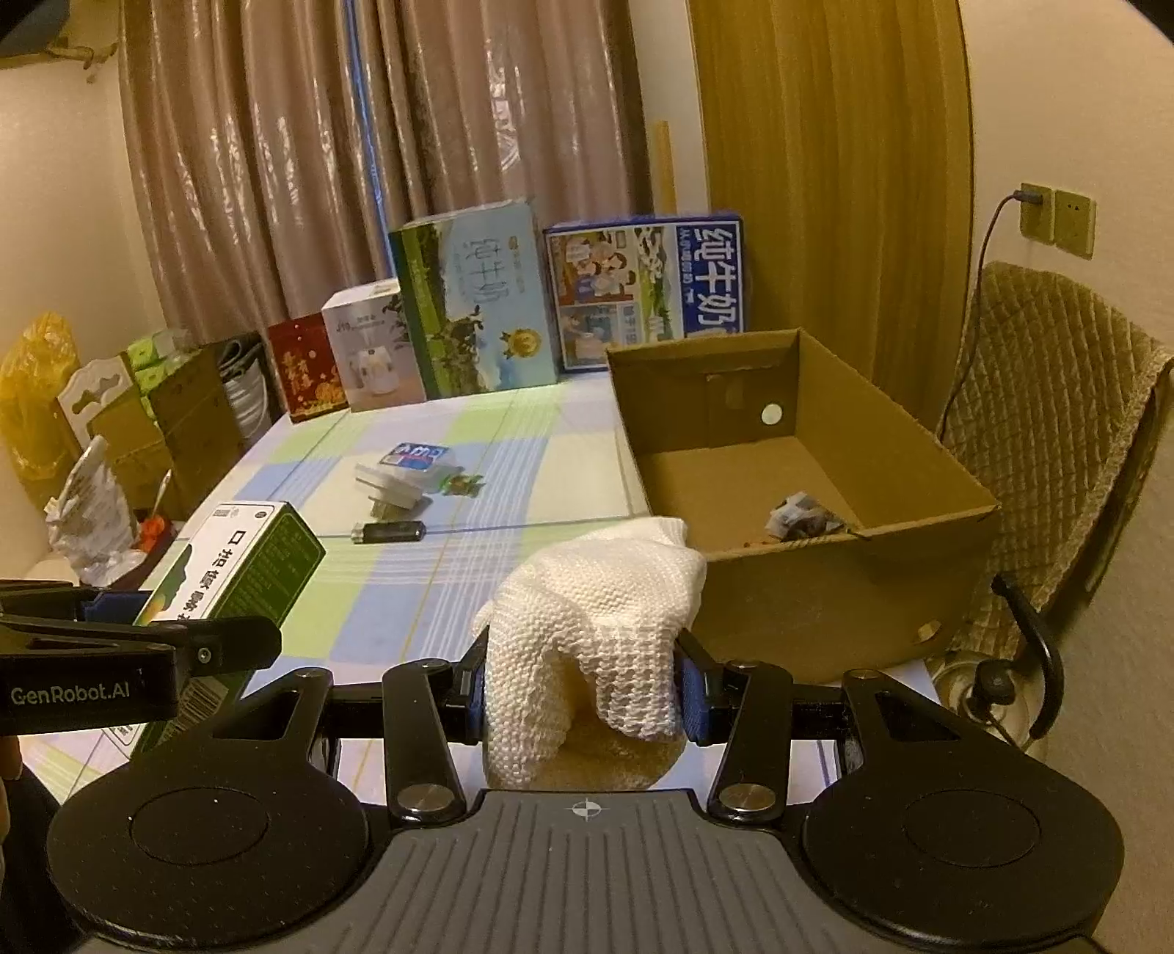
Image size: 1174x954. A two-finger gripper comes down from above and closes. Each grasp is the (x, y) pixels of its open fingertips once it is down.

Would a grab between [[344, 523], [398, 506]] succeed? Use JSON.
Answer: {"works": false, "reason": "slips"}

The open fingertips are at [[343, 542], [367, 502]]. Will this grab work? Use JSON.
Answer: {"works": false, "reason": "finger_hits_object"}

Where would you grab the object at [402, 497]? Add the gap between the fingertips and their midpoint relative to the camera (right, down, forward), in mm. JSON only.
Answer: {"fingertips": [[352, 495], [426, 486]], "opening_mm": 88, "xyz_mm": [-210, -18, 556]}

